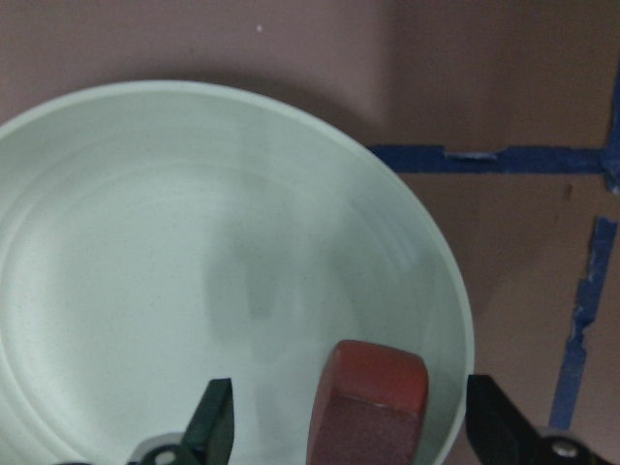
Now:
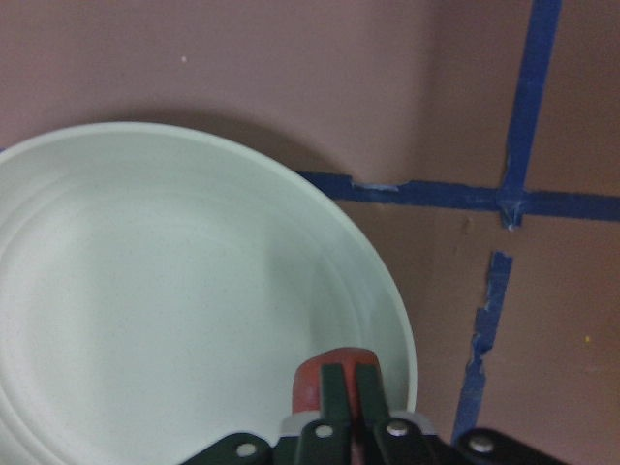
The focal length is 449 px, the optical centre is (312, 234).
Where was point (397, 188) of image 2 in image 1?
[494, 155]
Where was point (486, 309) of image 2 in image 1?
[589, 279]
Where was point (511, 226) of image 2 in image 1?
[616, 189]
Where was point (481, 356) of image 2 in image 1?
[583, 330]
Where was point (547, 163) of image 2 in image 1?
out of view
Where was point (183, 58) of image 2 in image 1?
[259, 27]
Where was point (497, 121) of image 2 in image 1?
[603, 75]
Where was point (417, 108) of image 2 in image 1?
[515, 65]
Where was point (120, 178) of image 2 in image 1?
[200, 164]
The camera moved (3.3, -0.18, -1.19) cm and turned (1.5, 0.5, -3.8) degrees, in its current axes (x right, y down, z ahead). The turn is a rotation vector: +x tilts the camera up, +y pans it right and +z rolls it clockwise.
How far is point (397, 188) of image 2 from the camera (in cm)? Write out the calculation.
Same point in image 1: (494, 155)
Lens distortion: small
With the camera's turn undone = (494, 155) rotated by (-1.5, -0.5, 3.8) degrees = (493, 179)
Shift in x = 493 − 397 = 96 px
Pixels from centre = 493 − 312 = 181 px
Depth = (focal length × move right − pixels from centre × move ahead) / shift = (449 × 3.3 − 181 × (-1.19)) / 96 = (1481.7 − (-215.39)) / 96 = 1697.09 / 96 = 17.7 cm
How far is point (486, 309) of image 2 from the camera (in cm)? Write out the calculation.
Same point in image 1: (589, 279)
Lens distortion: small
With the camera's turn undone = (589, 279) rotated by (-1.5, -0.5, 3.8) degrees = (581, 309)
Shift in x = 581 − 486 = 95 px
Pixels from centre = 581 − 312 = 269 px
Depth = (focal length × move right − pixels from centre × move ahead) / shift = (449 × 3.3 − 269 × (-1.19)) / 95 = (1481.7 − (-320.11)) / 95 = 1801.81 / 95 = 19.0 cm
